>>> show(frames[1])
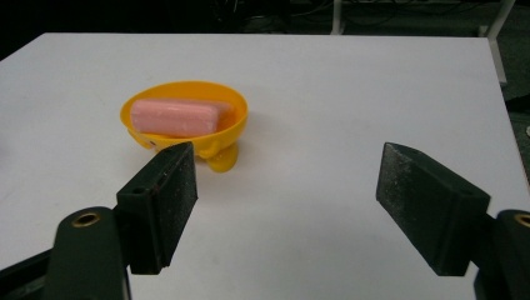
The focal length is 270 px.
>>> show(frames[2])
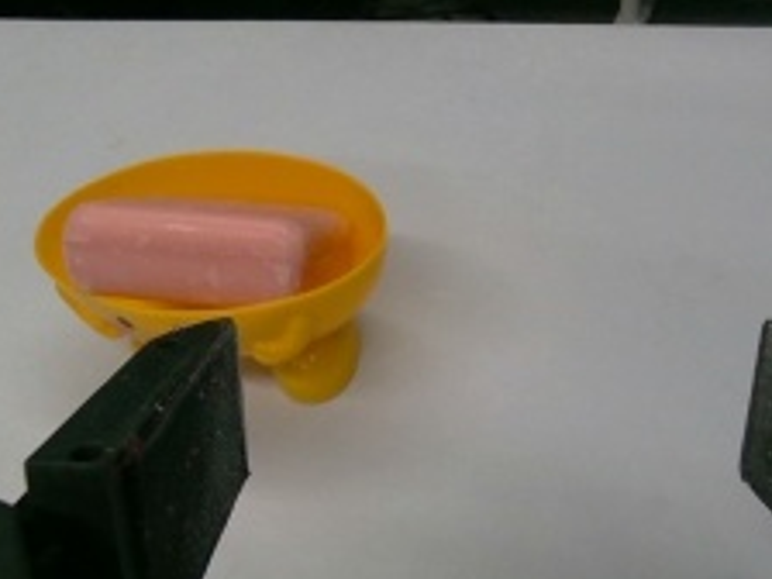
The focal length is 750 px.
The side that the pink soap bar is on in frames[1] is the left.
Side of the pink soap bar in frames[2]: left.
